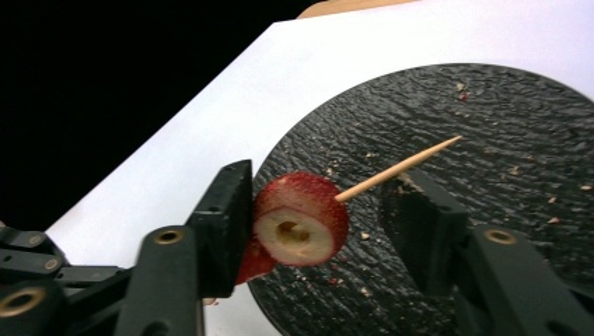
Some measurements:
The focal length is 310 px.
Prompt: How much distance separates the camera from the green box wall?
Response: No green box wall visible.

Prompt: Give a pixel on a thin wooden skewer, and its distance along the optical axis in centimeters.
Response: (399, 170), 9.3 centimeters

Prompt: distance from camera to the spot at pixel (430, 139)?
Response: Approx. 19.9 centimeters.

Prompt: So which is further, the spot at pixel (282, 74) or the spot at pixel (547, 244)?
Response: The spot at pixel (282, 74).

